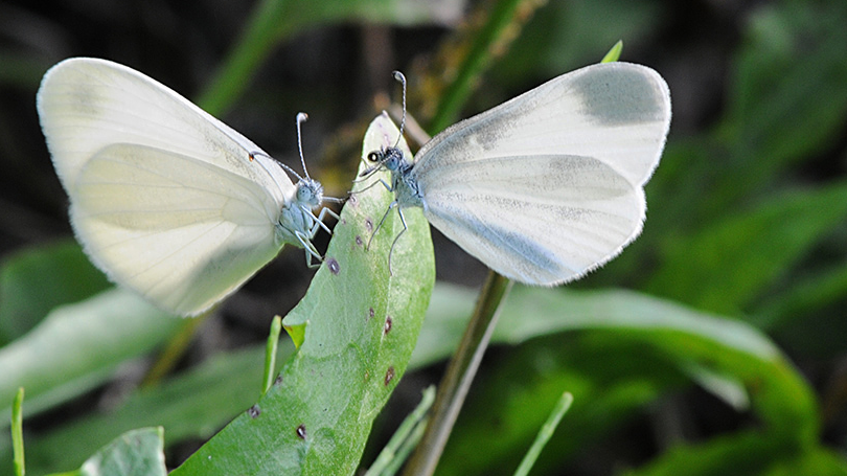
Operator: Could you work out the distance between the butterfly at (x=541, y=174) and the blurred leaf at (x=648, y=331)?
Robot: 42 mm.
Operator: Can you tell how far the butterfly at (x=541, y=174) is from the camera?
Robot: 113 mm.
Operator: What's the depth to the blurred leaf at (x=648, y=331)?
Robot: 148 mm.
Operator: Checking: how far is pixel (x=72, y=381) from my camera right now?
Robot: 140 mm.
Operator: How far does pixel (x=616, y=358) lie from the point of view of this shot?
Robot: 163 mm.
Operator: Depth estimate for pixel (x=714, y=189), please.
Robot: 197 mm.
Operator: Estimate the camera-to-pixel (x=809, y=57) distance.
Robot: 208 mm.
